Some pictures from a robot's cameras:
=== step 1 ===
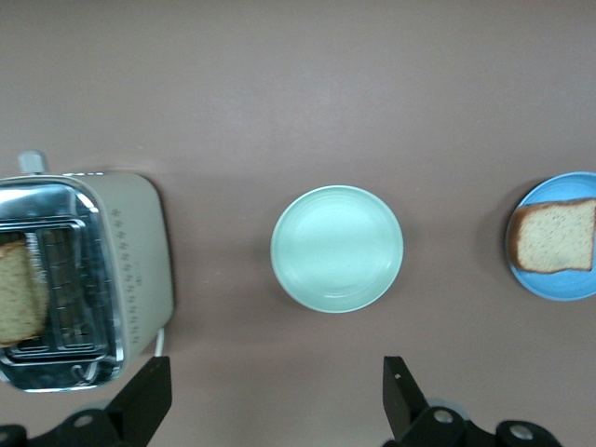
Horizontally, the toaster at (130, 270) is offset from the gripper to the left.
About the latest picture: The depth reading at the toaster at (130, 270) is 43.7 centimetres.
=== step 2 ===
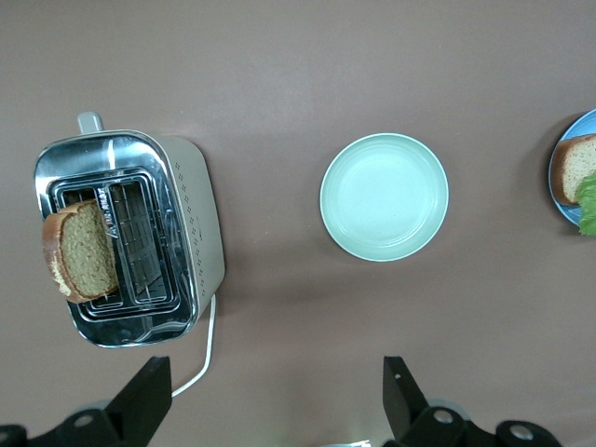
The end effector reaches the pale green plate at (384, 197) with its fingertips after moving 14.1 centimetres to the right, 7.3 centimetres up and 41.7 centimetres forward.
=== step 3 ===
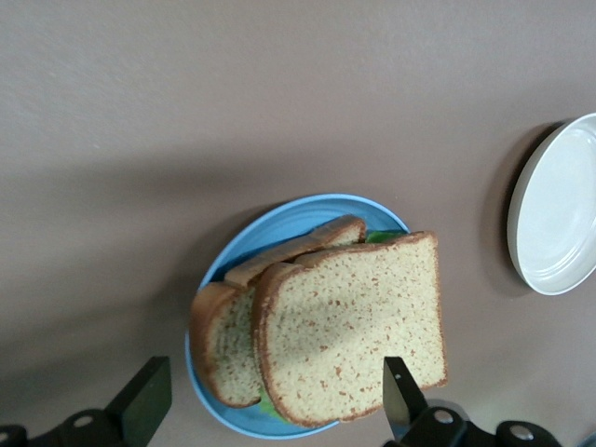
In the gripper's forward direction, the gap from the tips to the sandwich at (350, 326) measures 6.7 centimetres.
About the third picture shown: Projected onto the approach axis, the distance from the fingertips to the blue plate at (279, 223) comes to 9.1 centimetres.
